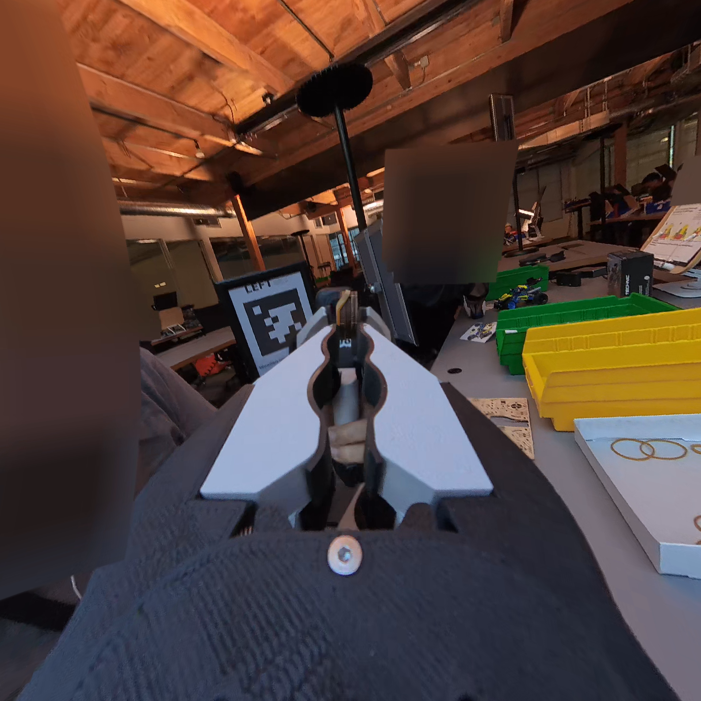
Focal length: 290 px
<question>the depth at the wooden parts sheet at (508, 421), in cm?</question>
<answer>48.3 cm.</answer>
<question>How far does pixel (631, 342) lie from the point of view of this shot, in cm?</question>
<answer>51.3 cm.</answer>
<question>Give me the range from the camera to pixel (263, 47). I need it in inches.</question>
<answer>123.3 in.</answer>
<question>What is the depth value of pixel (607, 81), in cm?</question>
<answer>495.3 cm.</answer>
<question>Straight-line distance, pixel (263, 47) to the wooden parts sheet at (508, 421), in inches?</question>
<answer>174.4 in.</answer>
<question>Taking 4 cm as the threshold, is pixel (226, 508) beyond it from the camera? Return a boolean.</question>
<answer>True</answer>
